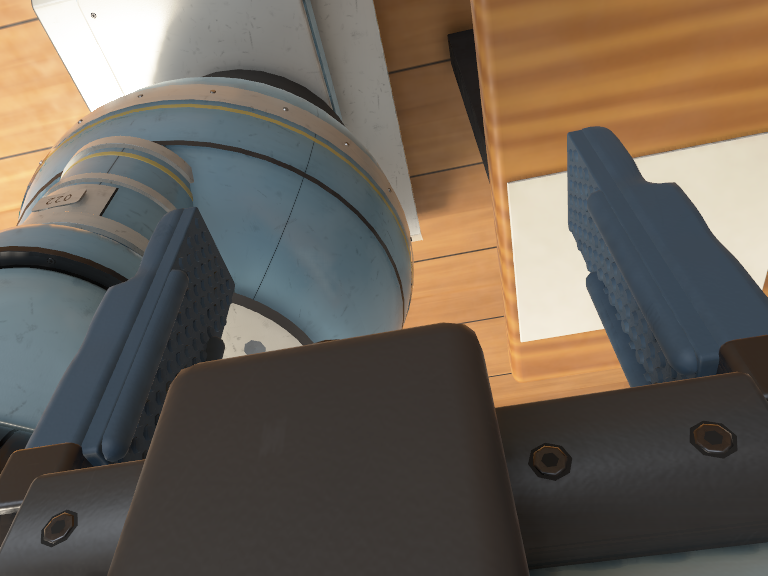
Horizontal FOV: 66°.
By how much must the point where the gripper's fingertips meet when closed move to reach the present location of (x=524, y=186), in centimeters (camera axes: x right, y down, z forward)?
(10.9, -5.9, 30.2)

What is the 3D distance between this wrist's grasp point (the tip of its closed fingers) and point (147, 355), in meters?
0.07

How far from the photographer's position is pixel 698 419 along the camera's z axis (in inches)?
2.64

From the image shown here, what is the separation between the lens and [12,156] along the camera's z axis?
50.06 inches

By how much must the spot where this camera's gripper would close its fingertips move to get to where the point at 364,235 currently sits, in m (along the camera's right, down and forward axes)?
(-0.023, -0.042, 0.533)

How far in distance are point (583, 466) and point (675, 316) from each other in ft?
0.13

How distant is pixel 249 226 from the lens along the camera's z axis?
0.61 m

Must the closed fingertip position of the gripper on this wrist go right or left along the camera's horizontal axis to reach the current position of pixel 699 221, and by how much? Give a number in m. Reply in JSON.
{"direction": "right", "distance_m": 0.057}

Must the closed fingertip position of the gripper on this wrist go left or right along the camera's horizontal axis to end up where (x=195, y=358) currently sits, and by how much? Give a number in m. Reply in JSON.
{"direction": "left", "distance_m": 0.044}

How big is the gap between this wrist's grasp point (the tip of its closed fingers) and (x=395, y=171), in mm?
1027

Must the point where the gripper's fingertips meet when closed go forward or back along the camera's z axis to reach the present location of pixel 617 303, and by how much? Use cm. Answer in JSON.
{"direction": "back", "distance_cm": 3.5}

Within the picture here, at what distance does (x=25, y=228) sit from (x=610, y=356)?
52.9 cm

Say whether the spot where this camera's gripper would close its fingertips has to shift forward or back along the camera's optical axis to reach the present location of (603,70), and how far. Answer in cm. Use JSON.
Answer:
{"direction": "forward", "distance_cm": 24.8}

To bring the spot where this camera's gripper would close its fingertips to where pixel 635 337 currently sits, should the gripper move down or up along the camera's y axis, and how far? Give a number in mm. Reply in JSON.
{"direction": "down", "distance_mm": 29}

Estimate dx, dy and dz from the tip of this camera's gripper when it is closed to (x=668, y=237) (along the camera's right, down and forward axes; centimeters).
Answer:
(5.0, 1.0, -5.2)

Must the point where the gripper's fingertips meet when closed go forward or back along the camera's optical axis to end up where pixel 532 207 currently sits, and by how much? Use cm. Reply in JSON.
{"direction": "forward", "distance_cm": 31.4}

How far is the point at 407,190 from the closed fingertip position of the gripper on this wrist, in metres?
1.05

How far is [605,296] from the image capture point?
13.0 cm

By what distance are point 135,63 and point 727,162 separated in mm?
870

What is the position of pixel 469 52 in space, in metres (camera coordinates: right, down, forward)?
(0.150, -0.414, 1.036)
